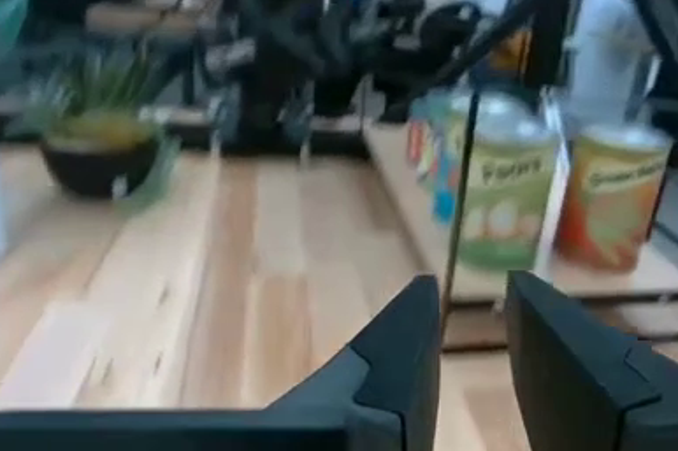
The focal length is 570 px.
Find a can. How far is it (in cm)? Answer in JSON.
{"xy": [620, 151], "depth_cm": 39.8}
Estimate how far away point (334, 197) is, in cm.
61.6
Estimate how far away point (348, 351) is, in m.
0.073
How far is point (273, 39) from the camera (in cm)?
49.6
